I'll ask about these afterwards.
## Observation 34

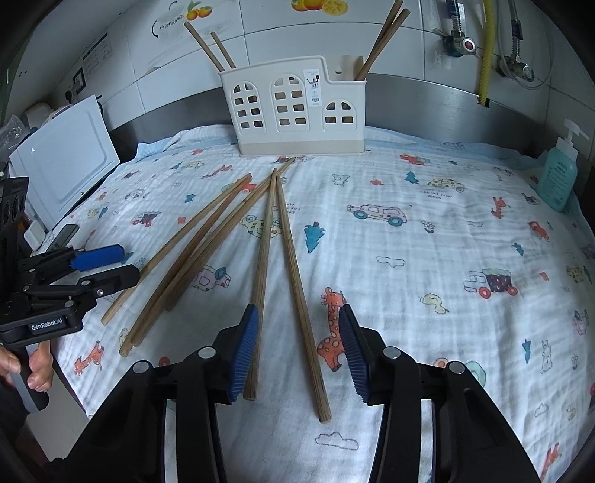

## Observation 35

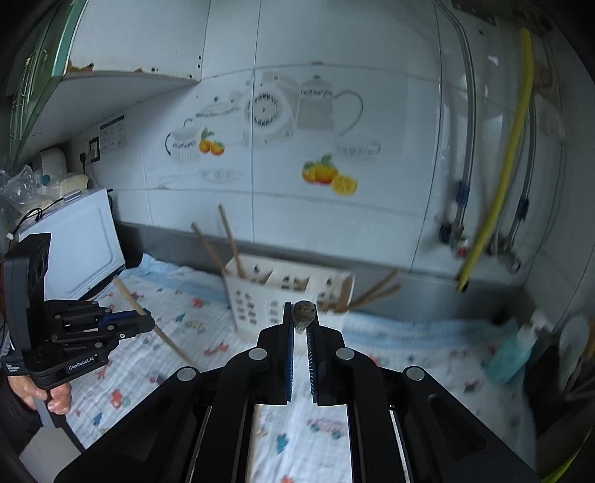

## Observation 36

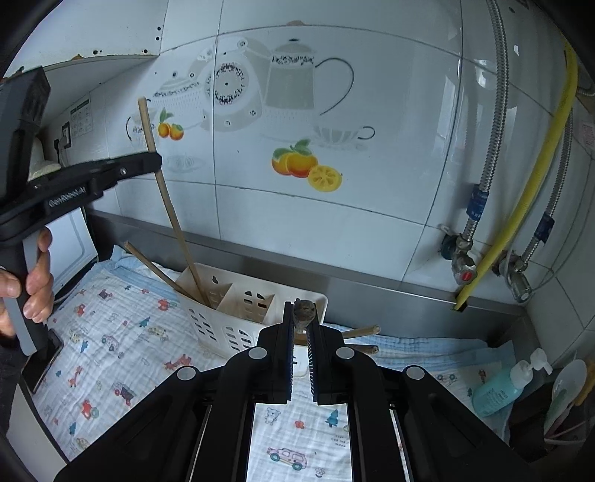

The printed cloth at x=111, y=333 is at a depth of 32 centimetres.
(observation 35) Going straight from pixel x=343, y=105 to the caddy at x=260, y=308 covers 36 centimetres.
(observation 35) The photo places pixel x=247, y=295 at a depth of 34 centimetres.
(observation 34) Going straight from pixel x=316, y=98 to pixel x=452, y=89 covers 27 centimetres.
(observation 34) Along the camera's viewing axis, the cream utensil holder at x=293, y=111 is 26 centimetres out.
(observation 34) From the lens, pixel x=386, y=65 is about 28 centimetres away.
